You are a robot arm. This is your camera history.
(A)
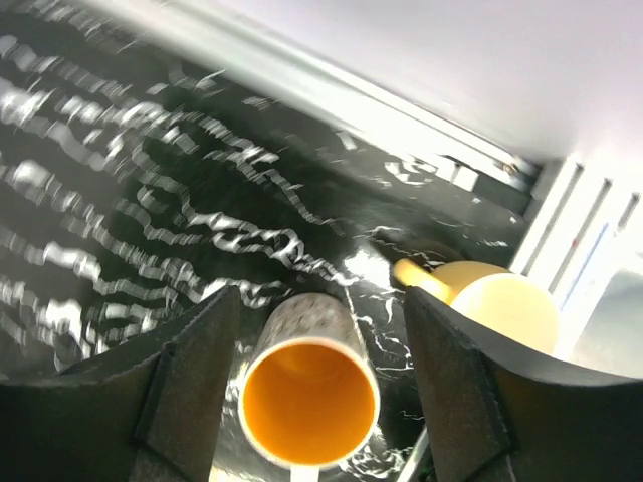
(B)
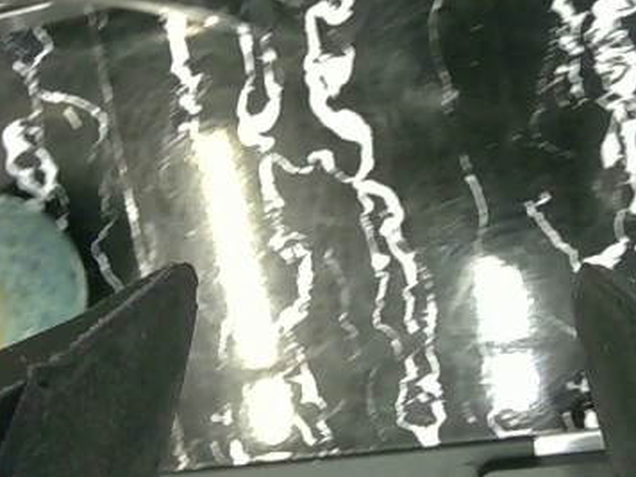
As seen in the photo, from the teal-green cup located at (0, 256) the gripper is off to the right.
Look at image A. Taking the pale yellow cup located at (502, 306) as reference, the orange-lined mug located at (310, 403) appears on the left side in the photo.
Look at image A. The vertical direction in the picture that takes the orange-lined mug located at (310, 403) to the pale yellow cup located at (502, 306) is up.
